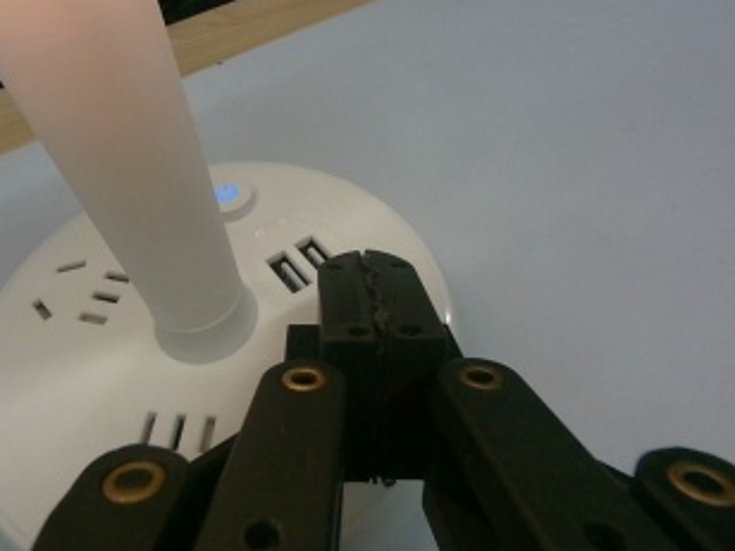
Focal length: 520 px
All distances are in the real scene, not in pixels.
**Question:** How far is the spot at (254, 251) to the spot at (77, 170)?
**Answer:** 63 millimetres

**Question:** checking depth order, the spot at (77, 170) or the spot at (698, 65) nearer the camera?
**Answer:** the spot at (77, 170)

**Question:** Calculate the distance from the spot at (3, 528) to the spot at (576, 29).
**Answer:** 285 millimetres

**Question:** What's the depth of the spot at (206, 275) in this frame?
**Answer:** 97 millimetres

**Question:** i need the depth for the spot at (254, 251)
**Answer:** 132 millimetres

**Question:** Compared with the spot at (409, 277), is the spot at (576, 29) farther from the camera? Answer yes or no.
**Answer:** yes

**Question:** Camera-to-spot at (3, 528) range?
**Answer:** 90 millimetres

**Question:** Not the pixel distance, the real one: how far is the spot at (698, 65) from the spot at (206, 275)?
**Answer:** 236 millimetres

